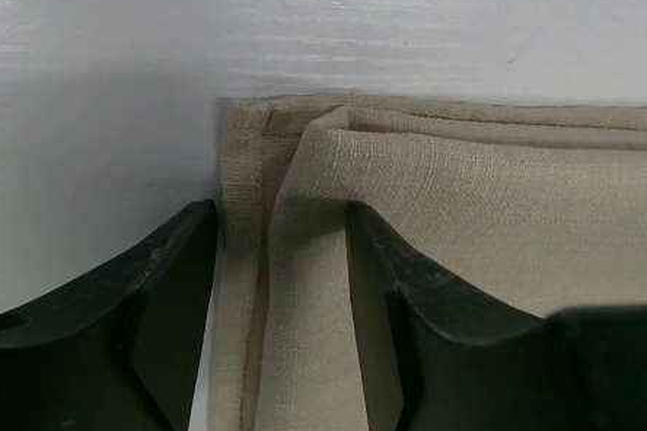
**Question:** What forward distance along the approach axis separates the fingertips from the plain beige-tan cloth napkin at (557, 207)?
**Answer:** 1.4 cm.

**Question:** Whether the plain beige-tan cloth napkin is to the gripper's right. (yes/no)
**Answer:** Yes.

